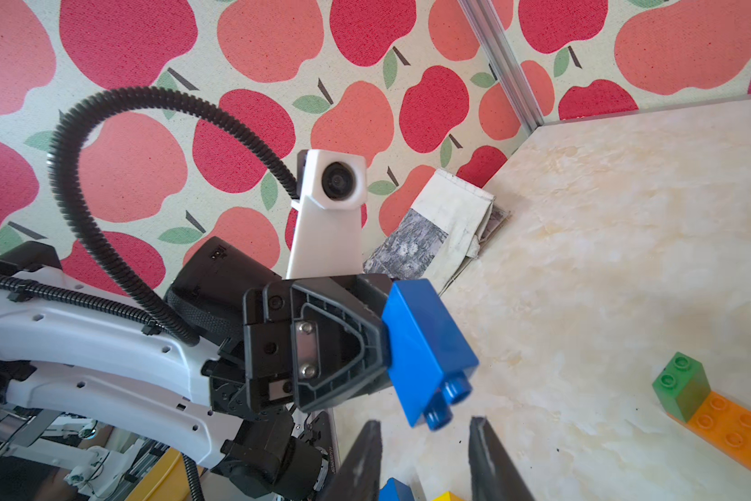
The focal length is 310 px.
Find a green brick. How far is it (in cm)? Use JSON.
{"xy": [682, 385], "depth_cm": 21.0}
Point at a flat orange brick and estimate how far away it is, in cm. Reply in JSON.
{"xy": [743, 435], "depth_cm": 20.5}
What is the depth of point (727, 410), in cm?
21.7
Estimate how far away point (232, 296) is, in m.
0.195
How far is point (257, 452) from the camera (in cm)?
34.0
